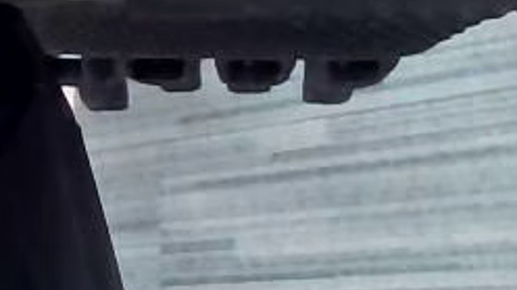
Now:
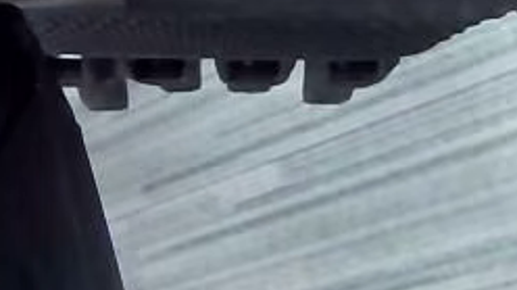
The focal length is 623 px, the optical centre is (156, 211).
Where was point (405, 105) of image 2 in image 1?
[469, 88]
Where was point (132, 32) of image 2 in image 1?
on the gripper
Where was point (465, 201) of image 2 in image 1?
[510, 196]
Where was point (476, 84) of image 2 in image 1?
out of view
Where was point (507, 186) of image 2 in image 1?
out of view
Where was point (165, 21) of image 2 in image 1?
on the gripper
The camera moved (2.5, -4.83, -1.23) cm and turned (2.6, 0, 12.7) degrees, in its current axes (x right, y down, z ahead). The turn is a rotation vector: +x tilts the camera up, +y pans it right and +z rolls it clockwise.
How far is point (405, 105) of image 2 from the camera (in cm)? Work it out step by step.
In image 1: (469, 88)
Lens distortion: small
Without the rotation = (469, 88) rotated by (-2.6, 0, -12.7) degrees = (435, 52)
Disparity in y = 52 − 105 = -53 px
Pixels from centre = 52 − 211 = -159 px
Depth = (focal length × move down − pixels from centre × move ahead) ÷ disparity = (623 × (-4.83) − (-159) × (-1.23)) ÷ (-53) = (-3009.09 − 195.57) ÷ (-53) = -3204.66 ÷ (-53) = 60.5 cm
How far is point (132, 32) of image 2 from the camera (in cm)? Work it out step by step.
In image 1: it moves with the camera, so can't triangulate
Depth by eye ≈ 8.1 cm
